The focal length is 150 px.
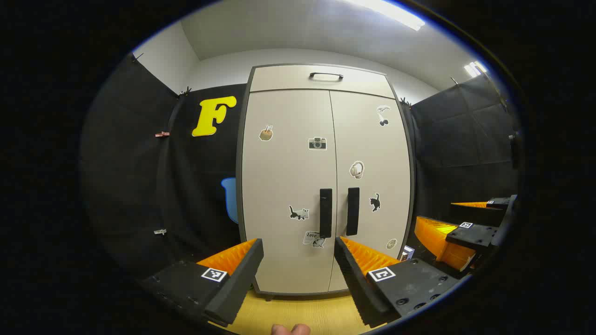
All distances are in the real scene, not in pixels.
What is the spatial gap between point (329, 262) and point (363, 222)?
18.3cm

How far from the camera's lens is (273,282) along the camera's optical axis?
37.0 centimetres

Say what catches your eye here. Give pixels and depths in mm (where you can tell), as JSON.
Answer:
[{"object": "yellow wooden floor", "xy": [298, 311]}, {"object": "dark handle", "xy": [327, 74], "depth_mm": 421}, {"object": "tall beige double-door shoe cabinet", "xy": [326, 139], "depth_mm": 401}]

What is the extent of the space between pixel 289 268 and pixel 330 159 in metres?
0.402

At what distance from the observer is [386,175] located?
1.272 feet

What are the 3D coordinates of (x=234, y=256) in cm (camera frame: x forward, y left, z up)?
(10.0, 5.3, -8.4)

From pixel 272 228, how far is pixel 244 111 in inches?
15.77

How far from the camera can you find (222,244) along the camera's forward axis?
2.392ft

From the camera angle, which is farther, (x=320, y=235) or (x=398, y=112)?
(x=398, y=112)

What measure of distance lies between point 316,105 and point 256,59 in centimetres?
108.5

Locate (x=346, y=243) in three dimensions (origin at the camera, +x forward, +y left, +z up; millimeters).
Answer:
(126, -50, -83)

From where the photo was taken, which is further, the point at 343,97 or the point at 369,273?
the point at 343,97

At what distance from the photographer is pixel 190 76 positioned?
820 millimetres

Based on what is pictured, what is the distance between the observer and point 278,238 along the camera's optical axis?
0.381 m

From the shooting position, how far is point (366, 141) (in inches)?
15.64

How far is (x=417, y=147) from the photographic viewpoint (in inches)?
34.71

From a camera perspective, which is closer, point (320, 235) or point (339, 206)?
point (320, 235)

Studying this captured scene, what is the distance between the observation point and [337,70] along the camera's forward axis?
1.391 ft
